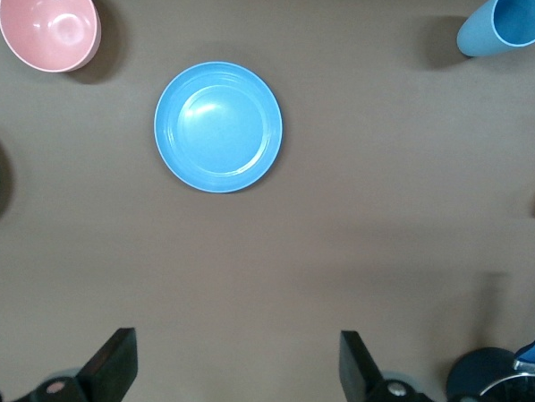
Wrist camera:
Depth-wise, along the approach, the blue plate @ (217, 116) lies in front of the fingers by 41.0 cm.
On the wrist cam picture, the blue plate @ (217, 116) is away from where the fingers aim, vertically, by 16.6 cm up.
From the hand's current position, the blue plate @ (217, 116) is to the left.
